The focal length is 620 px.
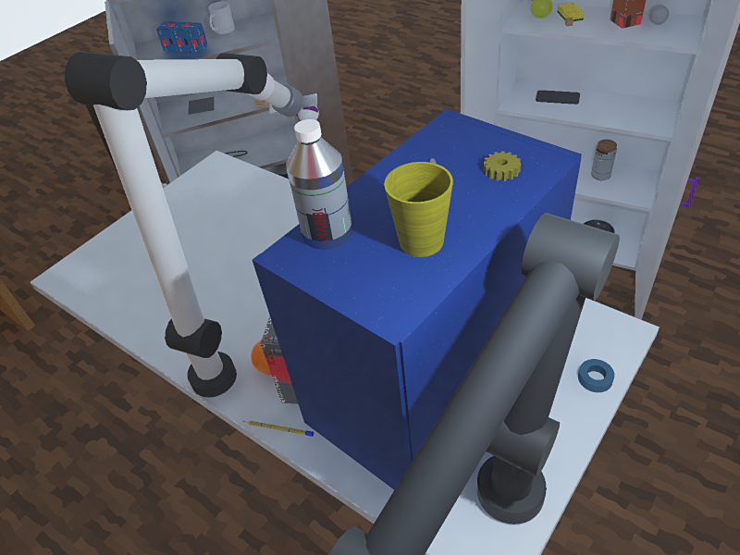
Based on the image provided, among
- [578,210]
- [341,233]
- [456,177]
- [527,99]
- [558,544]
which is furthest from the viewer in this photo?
[578,210]

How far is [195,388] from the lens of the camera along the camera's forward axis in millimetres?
1158

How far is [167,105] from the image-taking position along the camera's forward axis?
8.785 ft

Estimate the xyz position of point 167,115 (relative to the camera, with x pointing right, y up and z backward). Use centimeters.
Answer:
(-85.3, 68.5, -262.2)

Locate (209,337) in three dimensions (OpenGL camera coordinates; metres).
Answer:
(-0.281, -0.105, -1.089)

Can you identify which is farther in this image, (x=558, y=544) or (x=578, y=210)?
(x=578, y=210)

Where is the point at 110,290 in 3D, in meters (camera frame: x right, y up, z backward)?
(-0.587, -0.030, -1.406)

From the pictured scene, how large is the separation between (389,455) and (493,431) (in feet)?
0.979

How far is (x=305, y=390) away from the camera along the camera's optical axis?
100.5 centimetres

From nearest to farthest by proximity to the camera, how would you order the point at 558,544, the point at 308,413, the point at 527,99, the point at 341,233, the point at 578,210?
the point at 341,233 → the point at 308,413 → the point at 558,544 → the point at 527,99 → the point at 578,210

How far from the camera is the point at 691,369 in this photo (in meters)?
2.152

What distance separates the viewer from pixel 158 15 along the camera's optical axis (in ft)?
8.101

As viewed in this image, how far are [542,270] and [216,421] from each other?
173.3cm

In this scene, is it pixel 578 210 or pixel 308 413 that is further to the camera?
pixel 578 210

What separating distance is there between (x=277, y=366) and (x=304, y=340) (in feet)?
0.693

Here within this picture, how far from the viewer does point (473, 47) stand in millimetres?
1890

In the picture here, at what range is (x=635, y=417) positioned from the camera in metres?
2.045

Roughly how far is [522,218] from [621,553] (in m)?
1.357

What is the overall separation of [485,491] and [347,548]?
385 mm

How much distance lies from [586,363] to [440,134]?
49.3 cm

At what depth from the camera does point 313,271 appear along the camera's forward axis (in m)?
0.801

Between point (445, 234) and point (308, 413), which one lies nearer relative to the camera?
point (445, 234)

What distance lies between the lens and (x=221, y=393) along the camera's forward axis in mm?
1171
